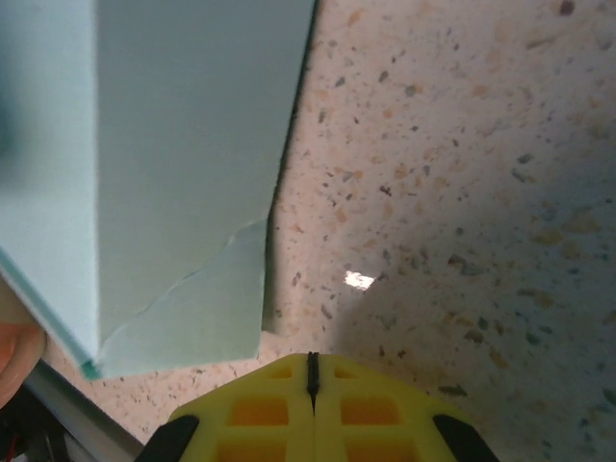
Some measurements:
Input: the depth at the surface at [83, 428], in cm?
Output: About 24.9 centimetres
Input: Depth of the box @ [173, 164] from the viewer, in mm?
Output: About 76 millimetres
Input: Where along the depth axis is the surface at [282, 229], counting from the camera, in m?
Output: About 0.099 metres
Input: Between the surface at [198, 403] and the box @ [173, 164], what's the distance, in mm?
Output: About 46 millimetres
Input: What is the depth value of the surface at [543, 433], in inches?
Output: About 2.8 inches
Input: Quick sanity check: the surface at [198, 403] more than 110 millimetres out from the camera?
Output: No
